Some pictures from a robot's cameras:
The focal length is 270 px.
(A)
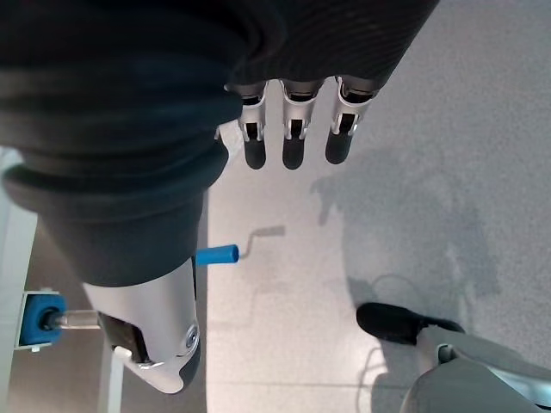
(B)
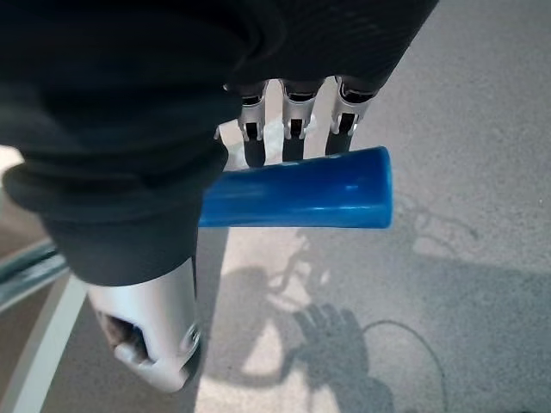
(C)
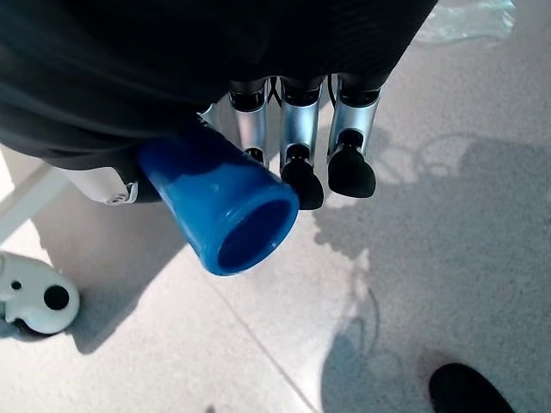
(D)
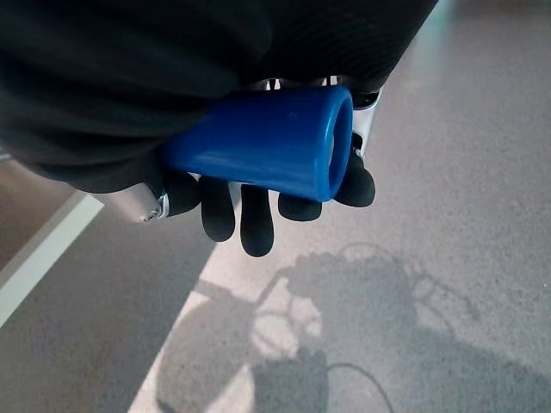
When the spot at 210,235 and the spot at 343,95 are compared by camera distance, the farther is the spot at 210,235.
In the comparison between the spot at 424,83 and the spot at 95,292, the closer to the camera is the spot at 95,292.
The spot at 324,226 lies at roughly fifty centimetres from the camera.
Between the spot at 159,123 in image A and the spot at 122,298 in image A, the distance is six centimetres.
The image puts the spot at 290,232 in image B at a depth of forty-nine centimetres.
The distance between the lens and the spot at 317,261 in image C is forty-one centimetres.
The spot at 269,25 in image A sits six centimetres from the camera.
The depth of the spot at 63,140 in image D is six centimetres.
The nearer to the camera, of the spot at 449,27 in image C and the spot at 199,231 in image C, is the spot at 199,231 in image C.
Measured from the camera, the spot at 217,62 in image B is six centimetres away.
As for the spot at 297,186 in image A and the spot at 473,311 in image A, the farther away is the spot at 297,186 in image A.
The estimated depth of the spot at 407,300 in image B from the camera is forty centimetres.
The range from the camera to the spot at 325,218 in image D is fifty-one centimetres.
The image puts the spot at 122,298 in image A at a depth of nine centimetres.
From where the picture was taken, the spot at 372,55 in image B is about eight centimetres away.
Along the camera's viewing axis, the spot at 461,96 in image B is fifty-four centimetres out.
